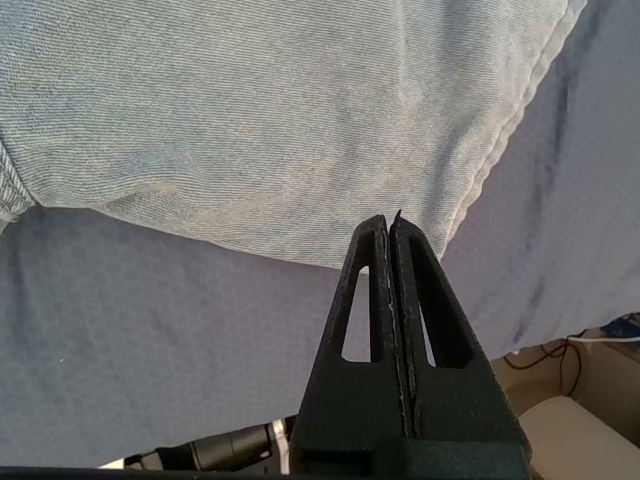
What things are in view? Light denim garment, blue-grey fabric surface, black gripper, cables
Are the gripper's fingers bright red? No, they're black.
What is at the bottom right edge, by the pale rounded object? Dark cables
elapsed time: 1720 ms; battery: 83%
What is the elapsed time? The elapsed time is 1720 ms.
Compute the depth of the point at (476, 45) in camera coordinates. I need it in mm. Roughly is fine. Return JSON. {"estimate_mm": 221}
